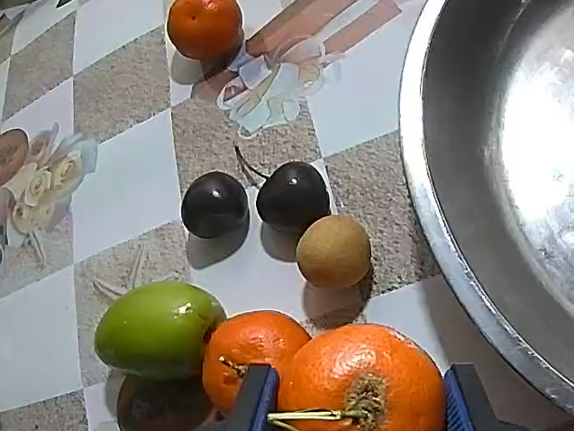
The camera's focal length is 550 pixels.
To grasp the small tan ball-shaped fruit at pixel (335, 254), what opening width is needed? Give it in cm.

2.5 centimeters

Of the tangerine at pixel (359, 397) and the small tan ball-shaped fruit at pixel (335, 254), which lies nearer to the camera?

the tangerine

